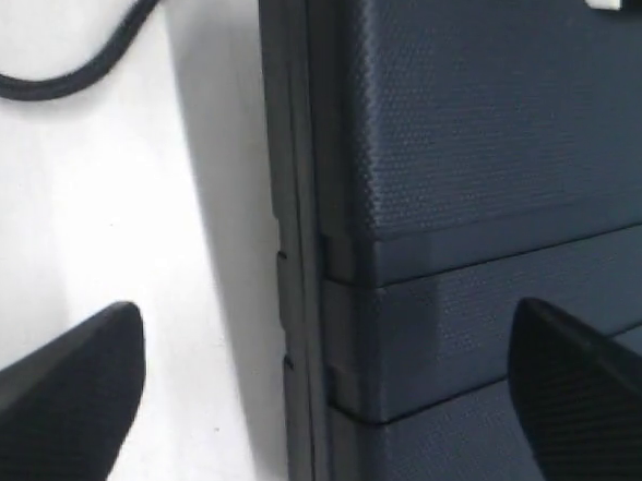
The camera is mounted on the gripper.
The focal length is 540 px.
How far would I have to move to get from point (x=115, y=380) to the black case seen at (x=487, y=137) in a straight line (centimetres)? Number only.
10.3
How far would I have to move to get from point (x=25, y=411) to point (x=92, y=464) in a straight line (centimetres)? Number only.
1.7
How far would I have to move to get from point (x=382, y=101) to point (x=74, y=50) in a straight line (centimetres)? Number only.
12.8
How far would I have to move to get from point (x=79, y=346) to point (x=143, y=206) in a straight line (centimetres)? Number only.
11.1
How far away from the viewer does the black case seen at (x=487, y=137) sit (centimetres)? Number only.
13.9
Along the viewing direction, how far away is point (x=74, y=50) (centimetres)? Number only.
18.9
